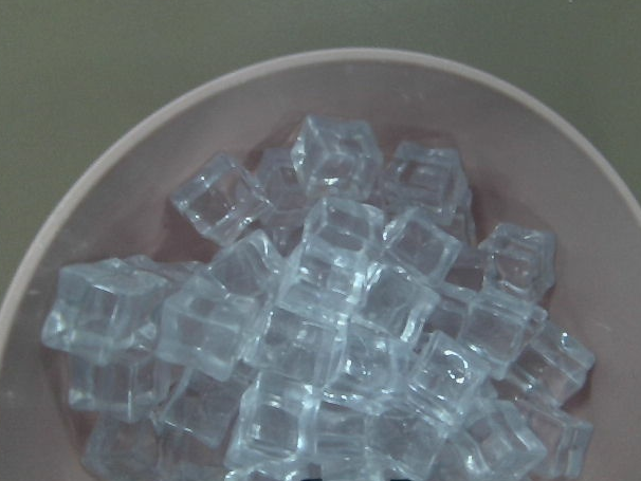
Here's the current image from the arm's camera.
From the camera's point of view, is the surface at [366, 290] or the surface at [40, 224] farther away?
the surface at [40, 224]
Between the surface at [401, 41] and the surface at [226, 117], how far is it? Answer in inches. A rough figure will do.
5 inches
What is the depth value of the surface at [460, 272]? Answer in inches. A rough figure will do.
7 inches
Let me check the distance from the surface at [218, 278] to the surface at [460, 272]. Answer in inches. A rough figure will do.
4 inches
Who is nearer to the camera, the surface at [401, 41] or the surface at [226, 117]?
the surface at [226, 117]
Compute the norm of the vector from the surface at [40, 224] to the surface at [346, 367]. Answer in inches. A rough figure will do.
5 inches
